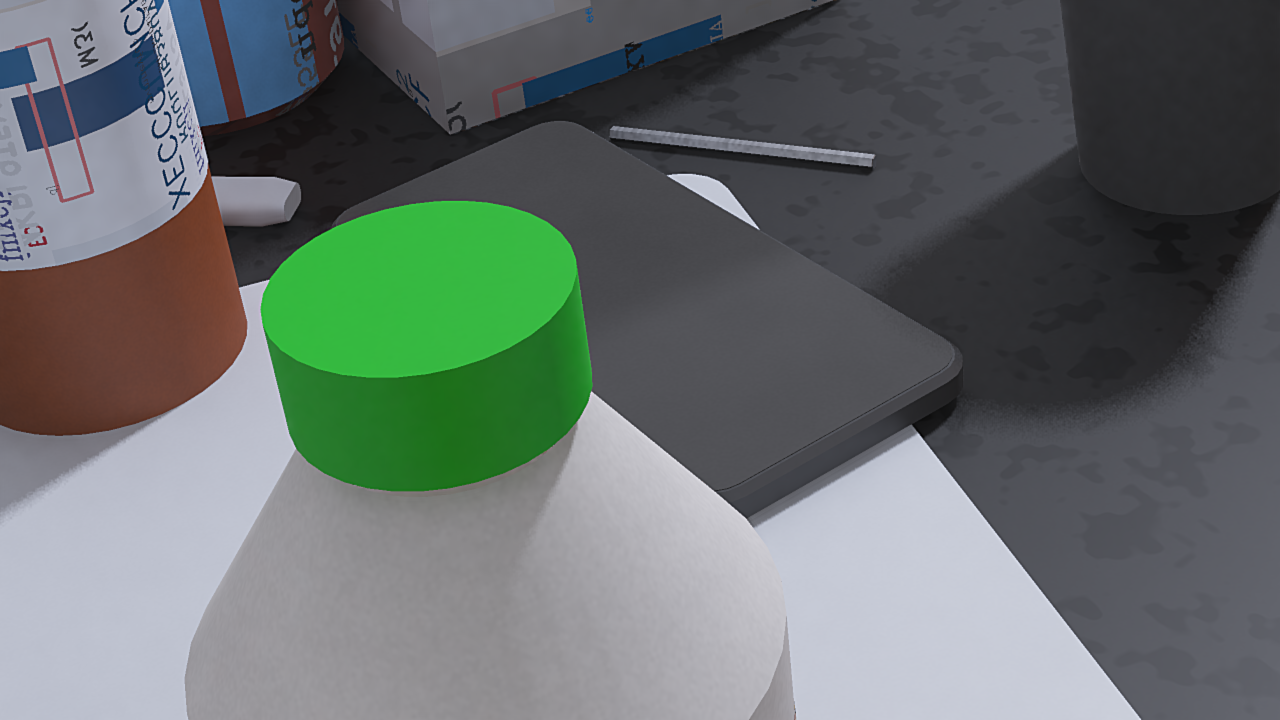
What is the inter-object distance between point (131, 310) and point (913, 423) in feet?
0.507

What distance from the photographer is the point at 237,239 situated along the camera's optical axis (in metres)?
0.500

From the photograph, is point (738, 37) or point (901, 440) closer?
point (901, 440)

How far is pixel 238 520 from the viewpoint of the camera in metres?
0.412

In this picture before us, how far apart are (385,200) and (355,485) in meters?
0.288

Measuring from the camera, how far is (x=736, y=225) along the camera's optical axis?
0.464m

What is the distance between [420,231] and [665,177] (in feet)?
0.898

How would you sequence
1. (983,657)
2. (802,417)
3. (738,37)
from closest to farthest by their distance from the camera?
(983,657), (802,417), (738,37)

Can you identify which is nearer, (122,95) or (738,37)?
(122,95)

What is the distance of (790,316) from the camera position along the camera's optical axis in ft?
1.423

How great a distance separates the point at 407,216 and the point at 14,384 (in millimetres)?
243

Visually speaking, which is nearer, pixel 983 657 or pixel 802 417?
pixel 983 657

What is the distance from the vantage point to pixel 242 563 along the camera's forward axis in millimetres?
222

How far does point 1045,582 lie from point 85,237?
19.1 cm

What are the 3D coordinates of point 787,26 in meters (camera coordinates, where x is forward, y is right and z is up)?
(0.559, 0.038, 0.086)

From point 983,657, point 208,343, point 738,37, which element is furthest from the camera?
point 738,37

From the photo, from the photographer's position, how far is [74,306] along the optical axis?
1.387 feet

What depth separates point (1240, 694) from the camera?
350 mm

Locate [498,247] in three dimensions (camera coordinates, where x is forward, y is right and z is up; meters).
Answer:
(0.209, -0.014, 0.011)

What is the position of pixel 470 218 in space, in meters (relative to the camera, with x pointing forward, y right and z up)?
(0.214, -0.017, 0.014)

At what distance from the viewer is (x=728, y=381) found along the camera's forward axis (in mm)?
418

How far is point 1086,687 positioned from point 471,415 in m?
0.186

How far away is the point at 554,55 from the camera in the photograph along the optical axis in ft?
1.747
